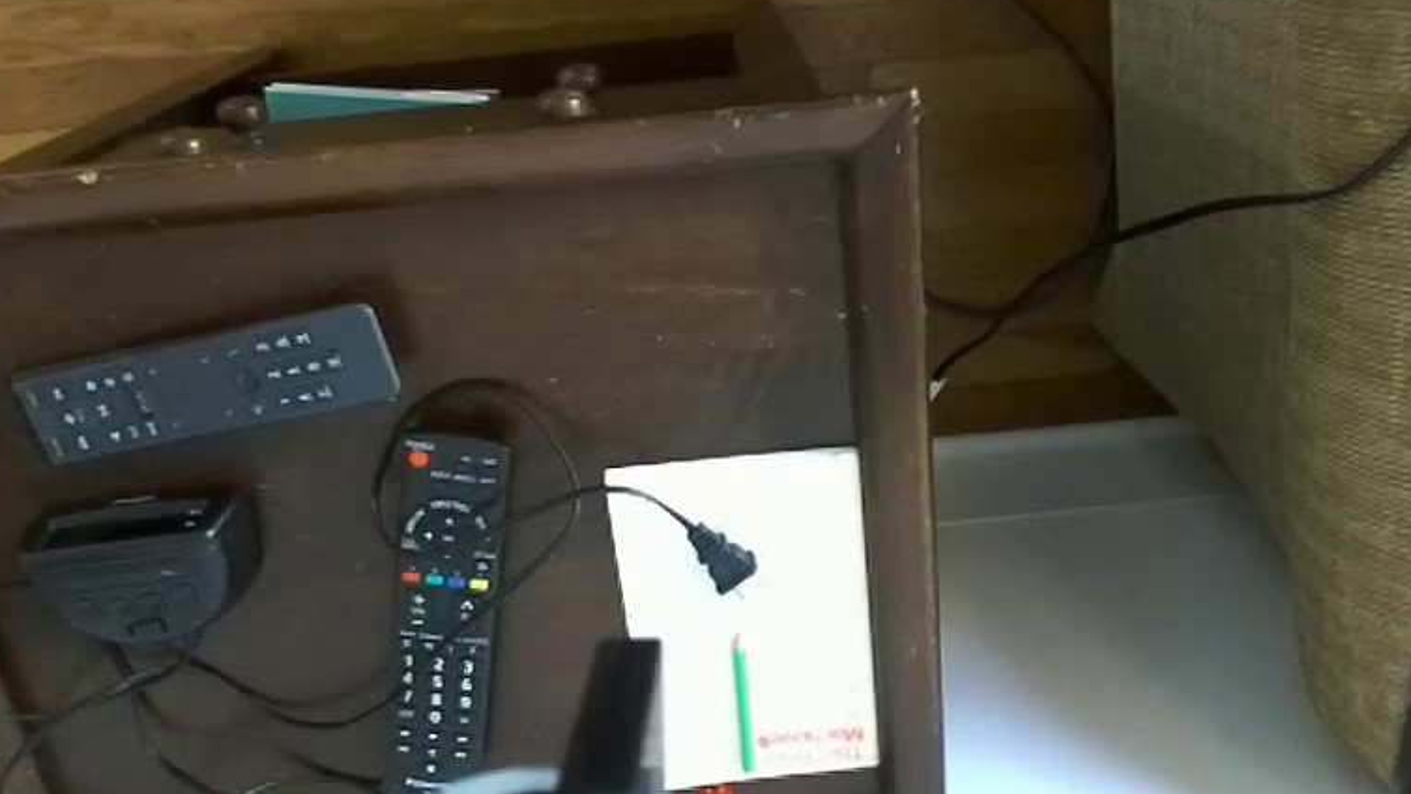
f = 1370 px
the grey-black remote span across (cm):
4.4
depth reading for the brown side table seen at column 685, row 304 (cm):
63.5
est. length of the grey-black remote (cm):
17.2
